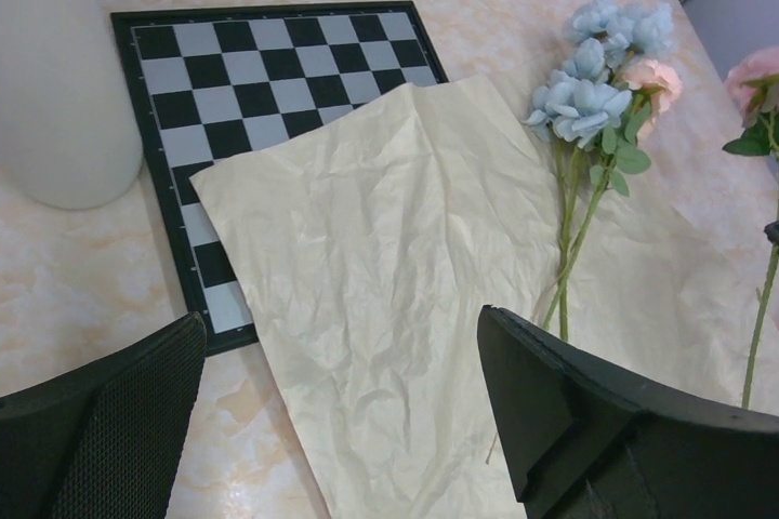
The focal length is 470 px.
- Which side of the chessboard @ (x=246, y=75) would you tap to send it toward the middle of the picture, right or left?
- left
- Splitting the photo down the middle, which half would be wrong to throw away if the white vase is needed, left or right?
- left
